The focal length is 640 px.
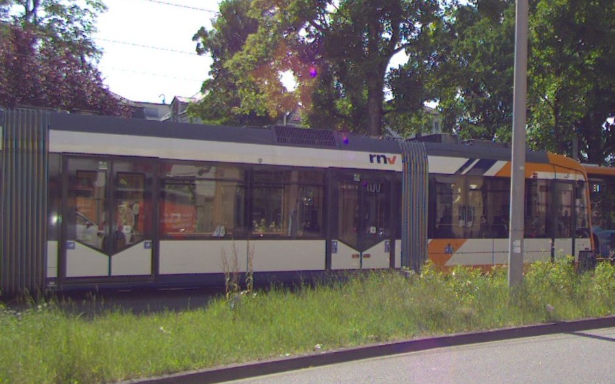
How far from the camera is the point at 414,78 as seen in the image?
24603 millimetres

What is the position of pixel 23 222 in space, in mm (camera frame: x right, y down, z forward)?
(-4756, 512, 11457)

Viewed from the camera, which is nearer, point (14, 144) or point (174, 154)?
point (14, 144)

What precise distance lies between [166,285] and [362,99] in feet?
54.3

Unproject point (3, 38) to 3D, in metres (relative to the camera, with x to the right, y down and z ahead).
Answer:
(-10.46, -5.11, 23.80)

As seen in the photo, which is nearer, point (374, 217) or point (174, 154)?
point (174, 154)

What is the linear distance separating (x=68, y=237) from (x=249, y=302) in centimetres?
454

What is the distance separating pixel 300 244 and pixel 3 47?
50.0ft

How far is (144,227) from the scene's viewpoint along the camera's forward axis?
39.7ft

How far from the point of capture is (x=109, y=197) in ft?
39.6

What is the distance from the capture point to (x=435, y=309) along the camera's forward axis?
8.48m

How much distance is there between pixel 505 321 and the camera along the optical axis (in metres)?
8.30

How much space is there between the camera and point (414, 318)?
26.6ft

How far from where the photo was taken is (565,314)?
8.75 m

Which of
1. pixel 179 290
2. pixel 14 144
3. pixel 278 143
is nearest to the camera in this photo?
pixel 14 144

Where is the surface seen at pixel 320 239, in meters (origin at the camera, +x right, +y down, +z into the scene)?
(0.30, 0.96, 13.43)

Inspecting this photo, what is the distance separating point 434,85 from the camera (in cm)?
2488

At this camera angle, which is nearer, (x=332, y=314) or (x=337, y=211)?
(x=332, y=314)

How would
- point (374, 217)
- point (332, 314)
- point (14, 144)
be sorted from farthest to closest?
point (374, 217) → point (14, 144) → point (332, 314)

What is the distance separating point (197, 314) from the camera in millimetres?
8333

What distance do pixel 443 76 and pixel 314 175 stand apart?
14.8 metres

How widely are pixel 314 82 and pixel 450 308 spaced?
1638cm

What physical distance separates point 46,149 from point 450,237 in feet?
28.1
